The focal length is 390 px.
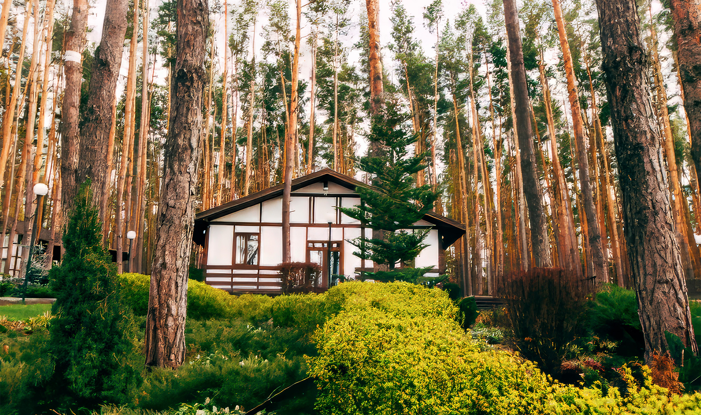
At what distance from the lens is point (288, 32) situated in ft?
69.4

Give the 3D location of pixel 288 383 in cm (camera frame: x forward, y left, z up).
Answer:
(383, 61, -174)

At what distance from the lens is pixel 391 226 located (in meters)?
10.3

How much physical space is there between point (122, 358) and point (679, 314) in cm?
546

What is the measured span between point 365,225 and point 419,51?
54.3ft

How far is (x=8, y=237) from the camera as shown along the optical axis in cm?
1797

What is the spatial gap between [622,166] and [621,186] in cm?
24

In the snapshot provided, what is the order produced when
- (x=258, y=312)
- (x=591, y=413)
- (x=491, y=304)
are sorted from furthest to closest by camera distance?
(x=491, y=304) → (x=258, y=312) → (x=591, y=413)

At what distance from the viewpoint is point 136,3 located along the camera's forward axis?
14.4 m

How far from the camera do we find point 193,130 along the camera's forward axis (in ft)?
15.1

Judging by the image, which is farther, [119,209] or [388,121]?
[119,209]

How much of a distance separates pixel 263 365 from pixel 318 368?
118cm

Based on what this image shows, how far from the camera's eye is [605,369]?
535 cm

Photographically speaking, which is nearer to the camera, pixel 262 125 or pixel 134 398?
pixel 134 398

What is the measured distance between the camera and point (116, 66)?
304 inches

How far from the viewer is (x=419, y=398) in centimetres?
223

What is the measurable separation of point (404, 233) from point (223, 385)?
716 cm

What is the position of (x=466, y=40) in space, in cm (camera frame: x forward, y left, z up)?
(2428, -729, 1044)

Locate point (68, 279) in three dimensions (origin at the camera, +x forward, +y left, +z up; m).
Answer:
(3.38, 2.46, -0.63)

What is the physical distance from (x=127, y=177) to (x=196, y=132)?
55.7 ft

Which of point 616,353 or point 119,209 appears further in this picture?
point 119,209

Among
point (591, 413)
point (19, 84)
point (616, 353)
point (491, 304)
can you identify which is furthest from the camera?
point (19, 84)

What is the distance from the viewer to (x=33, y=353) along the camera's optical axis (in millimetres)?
3887
